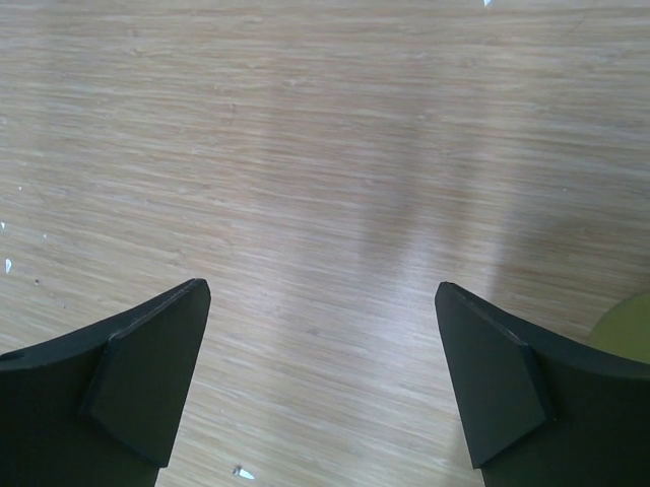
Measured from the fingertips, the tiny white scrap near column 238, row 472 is 29.5 cm away.
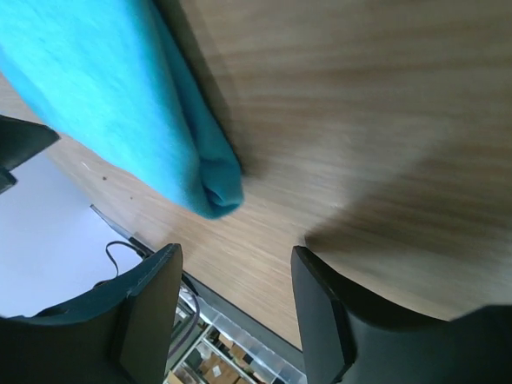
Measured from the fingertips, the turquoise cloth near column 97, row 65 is 8.7 cm away.
